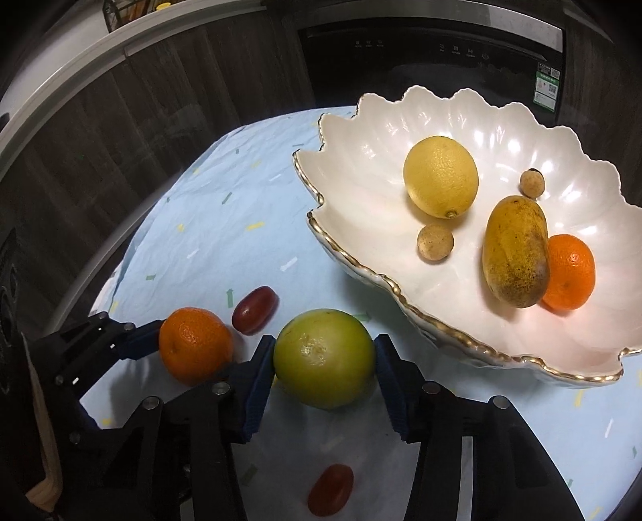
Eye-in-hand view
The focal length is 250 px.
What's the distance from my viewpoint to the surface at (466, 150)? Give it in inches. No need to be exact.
5 in

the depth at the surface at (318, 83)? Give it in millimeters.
500 mm

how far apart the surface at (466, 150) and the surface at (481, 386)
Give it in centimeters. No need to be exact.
14 cm

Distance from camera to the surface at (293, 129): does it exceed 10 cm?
yes

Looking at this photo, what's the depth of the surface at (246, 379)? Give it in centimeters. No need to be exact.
8 cm

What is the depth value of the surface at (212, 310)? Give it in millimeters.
159 mm

